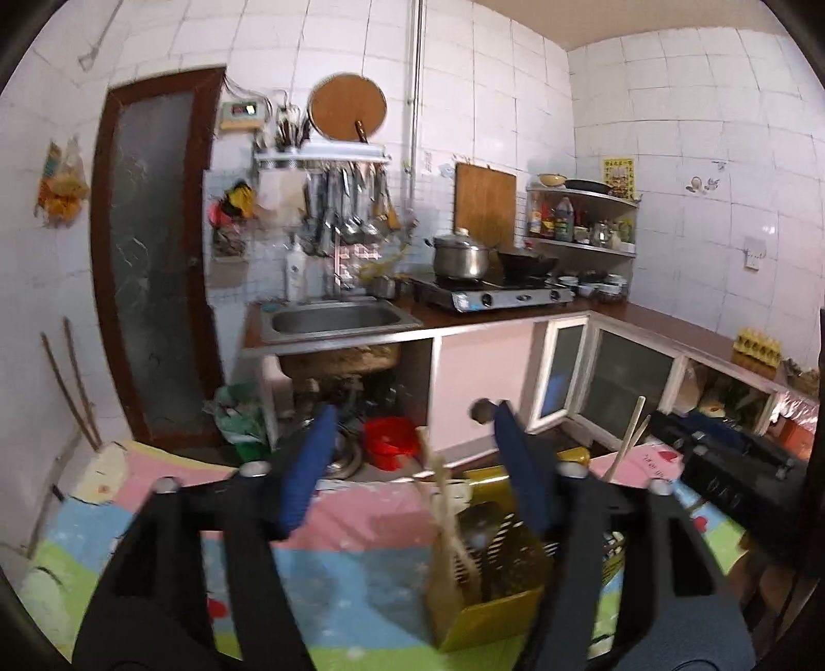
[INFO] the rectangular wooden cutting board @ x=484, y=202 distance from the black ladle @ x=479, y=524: 171 centimetres
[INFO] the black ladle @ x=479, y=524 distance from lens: 19 centimetres
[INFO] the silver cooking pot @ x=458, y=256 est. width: 23 centimetres
